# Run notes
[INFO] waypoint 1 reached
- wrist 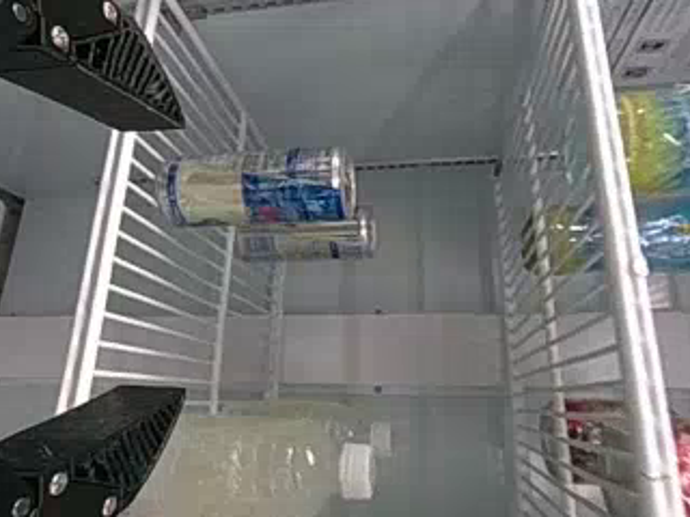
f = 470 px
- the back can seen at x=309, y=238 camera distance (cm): 43.9
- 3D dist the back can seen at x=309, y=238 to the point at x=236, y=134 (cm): 16.1
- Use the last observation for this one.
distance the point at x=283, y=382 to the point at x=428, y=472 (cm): 19.8
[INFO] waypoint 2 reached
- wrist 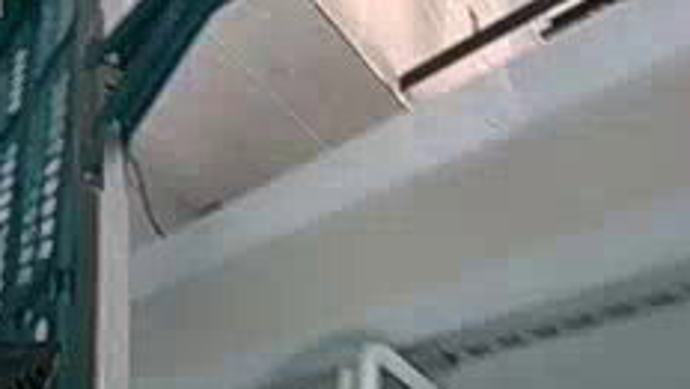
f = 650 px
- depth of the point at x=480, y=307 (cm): 25.4
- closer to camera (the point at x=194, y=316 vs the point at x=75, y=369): point at x=75, y=369
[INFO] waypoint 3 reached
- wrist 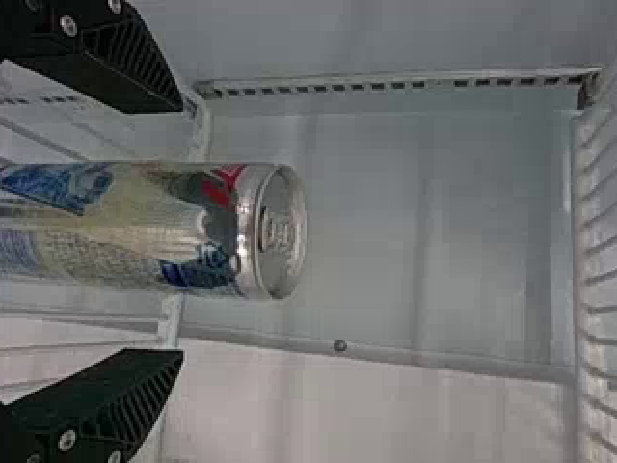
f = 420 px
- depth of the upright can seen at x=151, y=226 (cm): 15.0
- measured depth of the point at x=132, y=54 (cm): 14.6
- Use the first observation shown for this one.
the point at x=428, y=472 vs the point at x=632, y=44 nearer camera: point at x=632, y=44
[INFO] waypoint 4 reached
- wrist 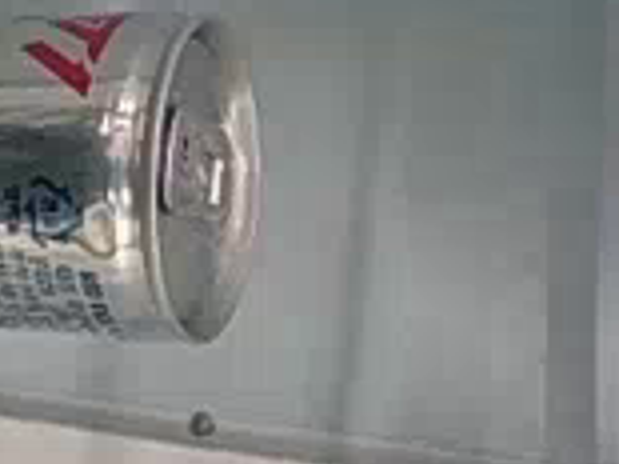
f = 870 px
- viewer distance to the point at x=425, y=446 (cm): 33.5
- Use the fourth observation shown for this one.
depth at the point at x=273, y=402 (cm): 34.2
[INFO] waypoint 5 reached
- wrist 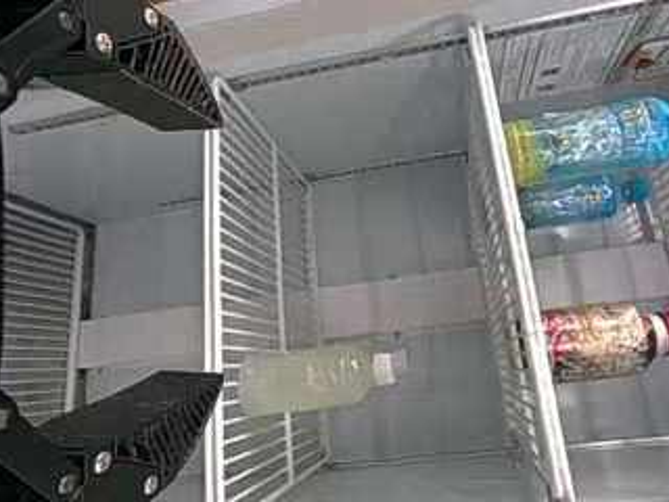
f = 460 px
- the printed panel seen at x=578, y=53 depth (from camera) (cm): 50.3
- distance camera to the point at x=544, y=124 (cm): 40.8
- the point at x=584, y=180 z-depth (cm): 53.6
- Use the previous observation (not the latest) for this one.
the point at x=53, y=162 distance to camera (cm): 12.2
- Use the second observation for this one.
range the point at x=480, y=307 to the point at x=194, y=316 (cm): 12.1
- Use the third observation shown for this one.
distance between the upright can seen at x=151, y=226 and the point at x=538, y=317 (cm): 24.7
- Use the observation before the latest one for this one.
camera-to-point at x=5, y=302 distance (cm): 12.9
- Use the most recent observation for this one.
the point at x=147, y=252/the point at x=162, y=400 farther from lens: point at x=147, y=252
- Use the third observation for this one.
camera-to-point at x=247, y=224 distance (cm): 14.0
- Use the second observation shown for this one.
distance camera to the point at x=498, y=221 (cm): 22.2
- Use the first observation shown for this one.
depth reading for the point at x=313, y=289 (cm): 61.5
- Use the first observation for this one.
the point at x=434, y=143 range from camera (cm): 54.7
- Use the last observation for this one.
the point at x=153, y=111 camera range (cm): 16.2
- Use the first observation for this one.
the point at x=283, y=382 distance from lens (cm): 57.0
